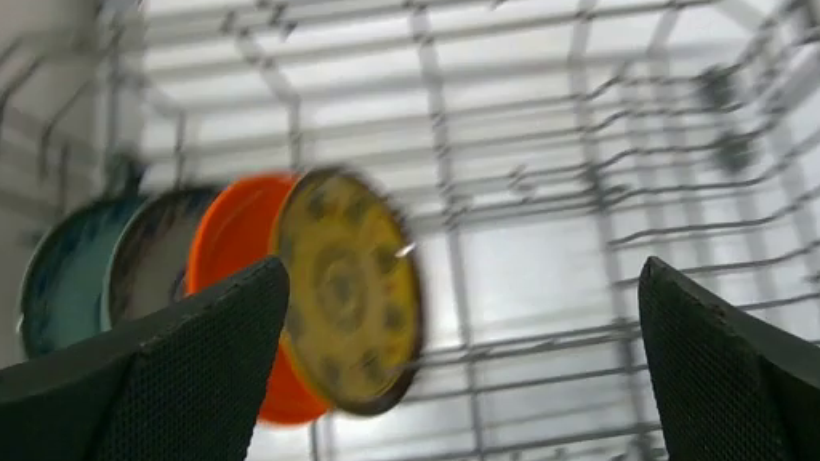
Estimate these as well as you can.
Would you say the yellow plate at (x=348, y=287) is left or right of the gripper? left
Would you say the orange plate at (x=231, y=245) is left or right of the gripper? left
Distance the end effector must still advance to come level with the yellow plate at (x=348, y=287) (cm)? approximately 12.1 centimetres
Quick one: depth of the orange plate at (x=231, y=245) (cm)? approximately 35.4 centimetres
